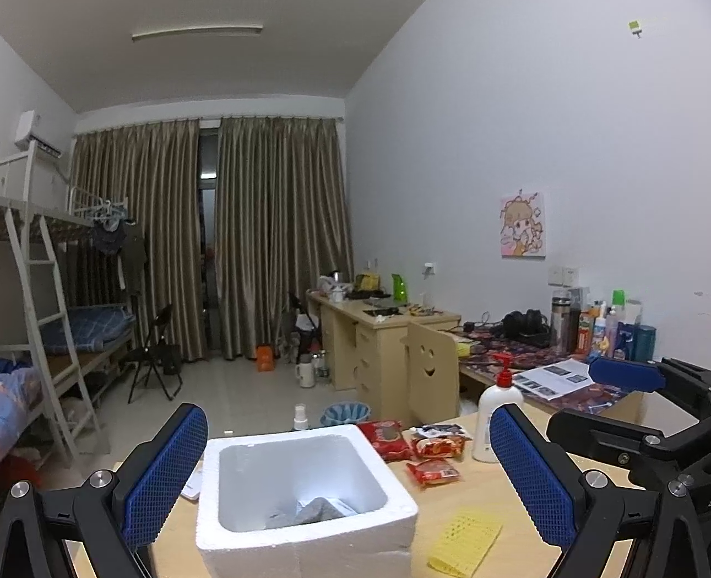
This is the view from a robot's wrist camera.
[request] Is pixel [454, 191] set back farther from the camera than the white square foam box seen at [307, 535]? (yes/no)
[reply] Yes.
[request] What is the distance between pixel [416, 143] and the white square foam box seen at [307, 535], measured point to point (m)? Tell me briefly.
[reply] Straight-line distance, pixel [416, 143] to the white square foam box seen at [307, 535]: 2.55 metres.
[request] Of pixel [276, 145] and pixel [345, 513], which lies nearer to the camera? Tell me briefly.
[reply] Checking pixel [276, 145] against pixel [345, 513], the one with less depth is pixel [345, 513].
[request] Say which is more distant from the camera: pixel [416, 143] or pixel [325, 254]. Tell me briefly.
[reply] Between pixel [416, 143] and pixel [325, 254], the object deeper in the scene is pixel [325, 254].
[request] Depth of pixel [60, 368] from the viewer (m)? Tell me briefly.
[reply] Seen from the camera, pixel [60, 368] lies at a depth of 1.53 metres.
